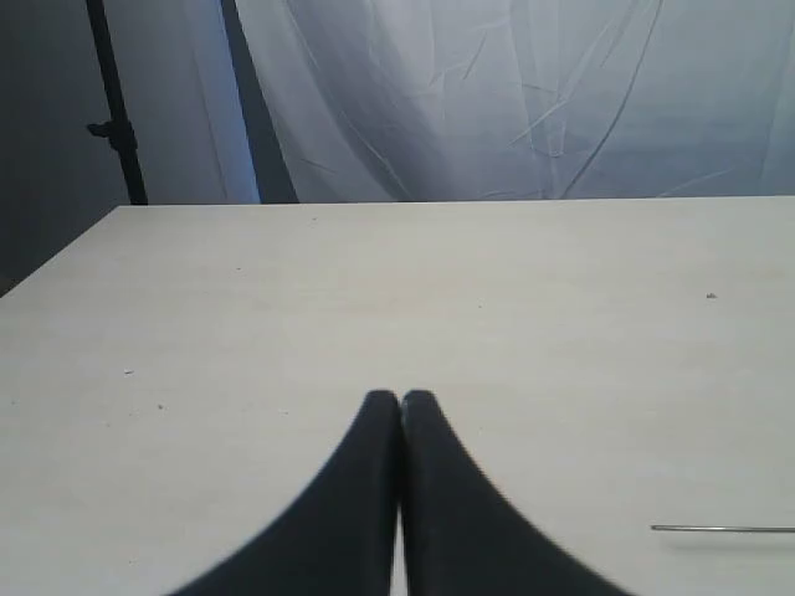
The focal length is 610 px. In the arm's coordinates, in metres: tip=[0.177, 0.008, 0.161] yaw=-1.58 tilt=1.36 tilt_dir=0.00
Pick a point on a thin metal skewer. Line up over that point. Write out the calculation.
Thin metal skewer: pixel (658, 528)
Where the gripper would land: below the image
Offset right in the image ≈ 0.122 m
Offset up in the image ≈ 0.108 m
Image right, in the arm's axes = (cos(yaw), sin(yaw)) = (cos(-1.58), sin(-1.58)) = (-0.009, -1.000)
Image up, in the arm's axes = (-sin(yaw), cos(yaw)) = (1.000, -0.009)
Move = offset right × image right + offset up × image up = 0.122 × (-0.009, -1.000) + 0.108 × (1.000, -0.009) = (0.107, -0.123) m
New position = tip + move = (0.177, 0.008) + (0.107, -0.123) = (0.284, -0.115) m
Length of the move = √(0.107² + (-0.123)²) = 0.163 m
Lined up already (within 0.02 m)? 0.163 ≥ 0.02, so no
